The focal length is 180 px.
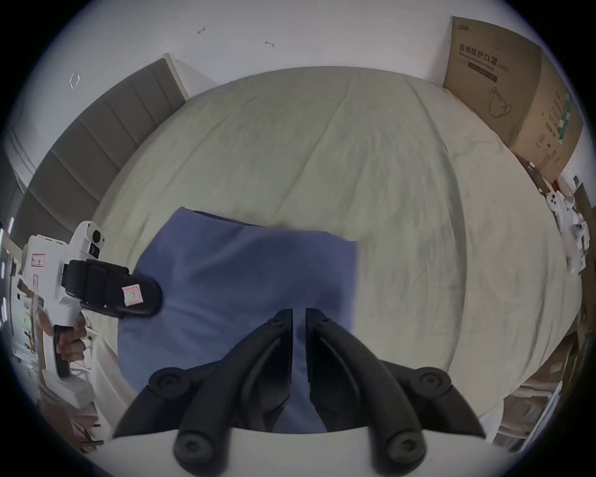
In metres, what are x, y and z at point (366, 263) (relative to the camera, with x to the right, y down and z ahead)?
(0.067, 0.024, 0.163)

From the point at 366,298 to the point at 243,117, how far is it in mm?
443

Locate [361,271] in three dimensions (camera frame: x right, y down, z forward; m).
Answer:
(0.061, 0.032, 0.160)

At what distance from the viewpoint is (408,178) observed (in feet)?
0.657

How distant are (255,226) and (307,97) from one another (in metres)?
0.392

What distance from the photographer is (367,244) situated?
17.1cm

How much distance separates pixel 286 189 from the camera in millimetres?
217

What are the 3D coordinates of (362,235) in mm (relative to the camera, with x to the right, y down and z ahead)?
(67, -3, 176)

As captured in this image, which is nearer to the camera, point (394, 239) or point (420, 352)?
point (420, 352)

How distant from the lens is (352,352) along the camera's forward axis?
6.3 centimetres

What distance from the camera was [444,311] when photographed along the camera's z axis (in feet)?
0.412

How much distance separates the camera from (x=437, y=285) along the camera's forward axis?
0.454 feet

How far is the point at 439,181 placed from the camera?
0.629ft

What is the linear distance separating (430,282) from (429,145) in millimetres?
250

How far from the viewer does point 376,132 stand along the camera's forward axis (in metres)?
0.254

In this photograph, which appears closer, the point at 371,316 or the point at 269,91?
the point at 371,316

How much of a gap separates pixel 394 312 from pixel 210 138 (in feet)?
1.469

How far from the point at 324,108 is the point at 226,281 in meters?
0.380

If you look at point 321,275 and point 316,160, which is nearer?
point 321,275

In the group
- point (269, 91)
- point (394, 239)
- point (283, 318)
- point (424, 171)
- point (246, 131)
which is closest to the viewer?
point (283, 318)

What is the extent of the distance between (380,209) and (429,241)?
68 mm

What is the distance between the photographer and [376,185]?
0.201 m

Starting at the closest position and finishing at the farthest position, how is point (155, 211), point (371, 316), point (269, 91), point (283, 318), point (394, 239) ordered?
1. point (283, 318)
2. point (371, 316)
3. point (394, 239)
4. point (155, 211)
5. point (269, 91)
